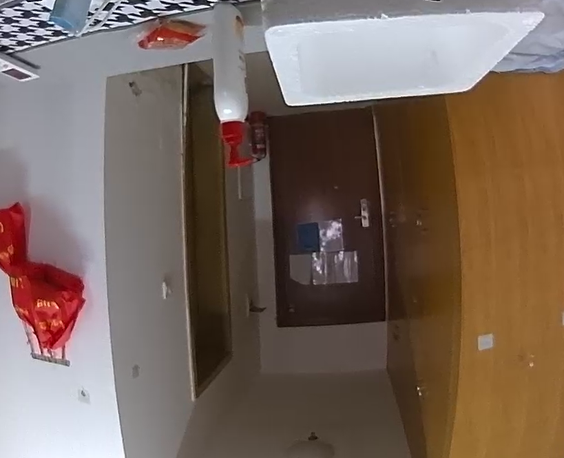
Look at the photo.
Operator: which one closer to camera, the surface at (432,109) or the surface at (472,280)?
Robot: surface at (472,280)
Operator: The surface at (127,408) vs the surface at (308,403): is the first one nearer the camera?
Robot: yes
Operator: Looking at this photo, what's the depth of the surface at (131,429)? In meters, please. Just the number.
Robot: 1.59
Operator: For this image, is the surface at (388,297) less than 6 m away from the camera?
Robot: yes
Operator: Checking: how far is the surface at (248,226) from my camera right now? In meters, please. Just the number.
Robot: 3.81
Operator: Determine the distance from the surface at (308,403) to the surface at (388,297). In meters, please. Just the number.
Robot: 1.22
